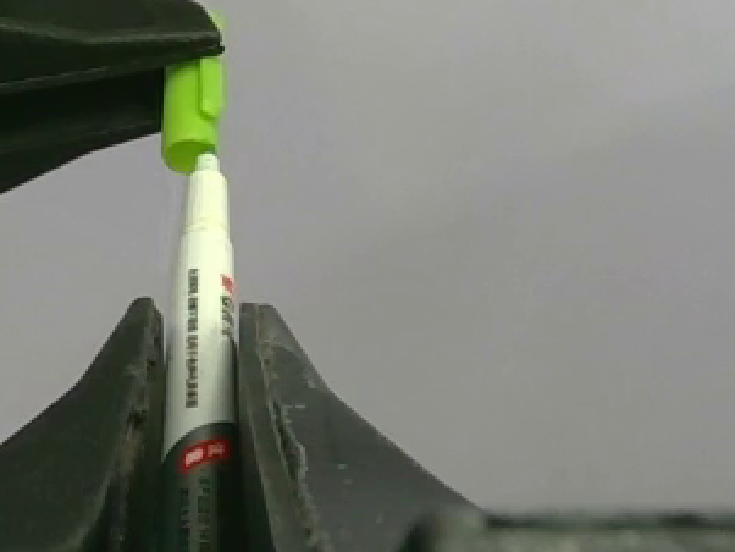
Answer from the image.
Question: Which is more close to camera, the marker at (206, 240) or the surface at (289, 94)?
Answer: The marker at (206, 240)

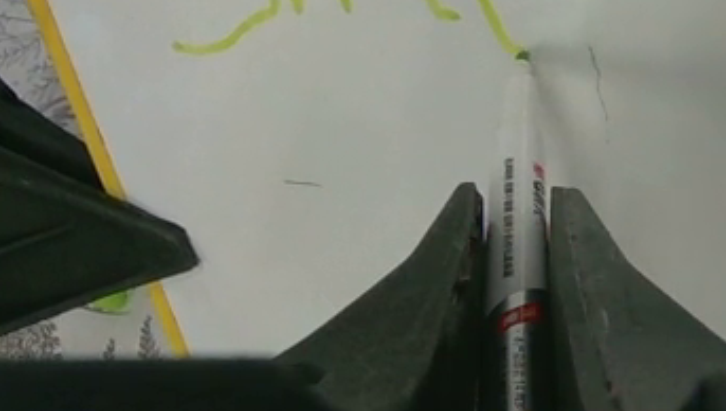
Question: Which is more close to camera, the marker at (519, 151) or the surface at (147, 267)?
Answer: The marker at (519, 151)

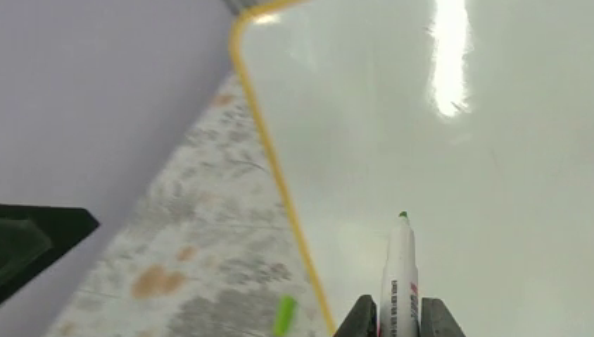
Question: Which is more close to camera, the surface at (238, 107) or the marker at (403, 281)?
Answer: The marker at (403, 281)

